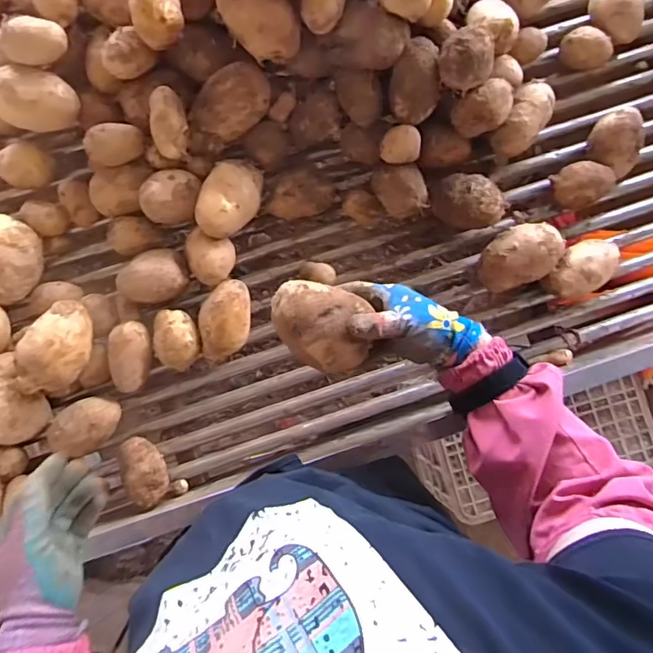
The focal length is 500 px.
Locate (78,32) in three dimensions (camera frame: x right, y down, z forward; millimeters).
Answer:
(-297, -351, 602)

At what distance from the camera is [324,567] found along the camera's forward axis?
0.316m

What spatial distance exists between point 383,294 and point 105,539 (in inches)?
15.87

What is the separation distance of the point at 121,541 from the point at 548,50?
2.711 feet

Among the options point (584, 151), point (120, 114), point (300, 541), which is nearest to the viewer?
point (300, 541)

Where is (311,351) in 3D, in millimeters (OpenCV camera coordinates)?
(-14, 24, 481)

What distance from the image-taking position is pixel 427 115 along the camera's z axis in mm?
596

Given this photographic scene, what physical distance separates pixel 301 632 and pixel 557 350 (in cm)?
49.6

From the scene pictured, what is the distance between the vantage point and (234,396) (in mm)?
633

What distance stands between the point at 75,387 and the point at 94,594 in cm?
76.7

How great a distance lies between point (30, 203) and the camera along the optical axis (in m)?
0.601

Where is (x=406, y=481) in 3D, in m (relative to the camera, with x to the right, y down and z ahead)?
(0.098, 0.189, 0.614)

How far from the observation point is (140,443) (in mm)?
589

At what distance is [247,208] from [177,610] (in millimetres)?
423

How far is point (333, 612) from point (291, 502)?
5.22 inches

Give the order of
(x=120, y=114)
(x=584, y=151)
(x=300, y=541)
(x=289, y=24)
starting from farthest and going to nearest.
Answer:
(x=584, y=151)
(x=120, y=114)
(x=289, y=24)
(x=300, y=541)

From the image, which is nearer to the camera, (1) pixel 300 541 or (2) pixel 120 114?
(1) pixel 300 541

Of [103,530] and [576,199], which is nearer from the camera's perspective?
[103,530]

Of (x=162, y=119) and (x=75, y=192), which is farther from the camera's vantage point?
(x=75, y=192)

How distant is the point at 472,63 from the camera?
543 millimetres

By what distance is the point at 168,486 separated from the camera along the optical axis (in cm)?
60.5

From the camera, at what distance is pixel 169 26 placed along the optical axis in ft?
1.690

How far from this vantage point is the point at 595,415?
124.6cm
